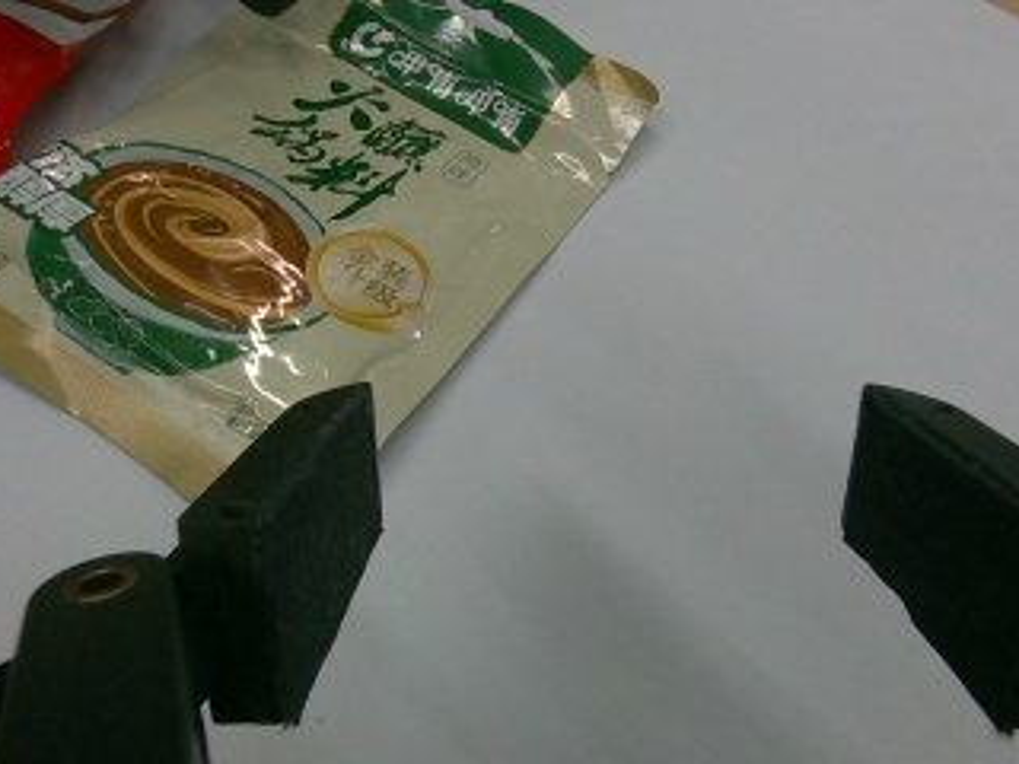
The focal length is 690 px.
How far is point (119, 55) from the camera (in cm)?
20.7
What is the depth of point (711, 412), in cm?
17.2
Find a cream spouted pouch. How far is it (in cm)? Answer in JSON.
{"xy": [259, 246], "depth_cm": 16.0}
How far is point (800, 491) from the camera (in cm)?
16.3
